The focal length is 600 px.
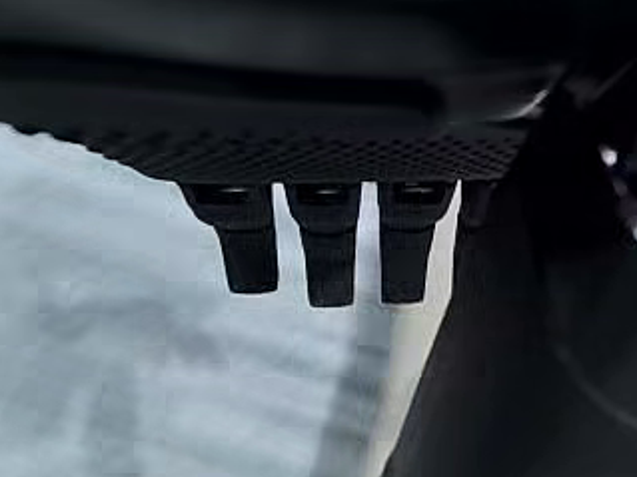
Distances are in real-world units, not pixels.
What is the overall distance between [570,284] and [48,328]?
663mm

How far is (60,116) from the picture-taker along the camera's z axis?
69 millimetres

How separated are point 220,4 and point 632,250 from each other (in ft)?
0.140

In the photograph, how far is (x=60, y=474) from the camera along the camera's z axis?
578 mm

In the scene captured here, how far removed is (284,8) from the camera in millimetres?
55

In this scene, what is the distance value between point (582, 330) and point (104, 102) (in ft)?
0.177

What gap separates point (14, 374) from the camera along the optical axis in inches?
24.42

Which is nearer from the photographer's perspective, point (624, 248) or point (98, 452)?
point (624, 248)

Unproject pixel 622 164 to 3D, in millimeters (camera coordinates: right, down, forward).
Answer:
(29, -7, 55)

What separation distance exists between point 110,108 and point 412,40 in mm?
33

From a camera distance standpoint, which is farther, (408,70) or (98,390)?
(98,390)

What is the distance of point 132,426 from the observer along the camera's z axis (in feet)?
1.988

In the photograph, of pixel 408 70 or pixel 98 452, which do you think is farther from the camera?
pixel 98 452

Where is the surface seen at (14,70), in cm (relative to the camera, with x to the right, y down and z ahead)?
(-3.0, -1.7, 6.4)

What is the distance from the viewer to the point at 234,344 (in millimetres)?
654

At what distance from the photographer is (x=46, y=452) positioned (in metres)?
0.587

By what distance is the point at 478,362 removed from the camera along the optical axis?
68 mm

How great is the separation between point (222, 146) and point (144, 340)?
0.603m

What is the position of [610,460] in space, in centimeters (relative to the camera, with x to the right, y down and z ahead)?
(2.9, 2.2, 5.7)

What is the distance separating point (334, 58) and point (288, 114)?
10 mm

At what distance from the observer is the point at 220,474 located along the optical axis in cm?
59.5
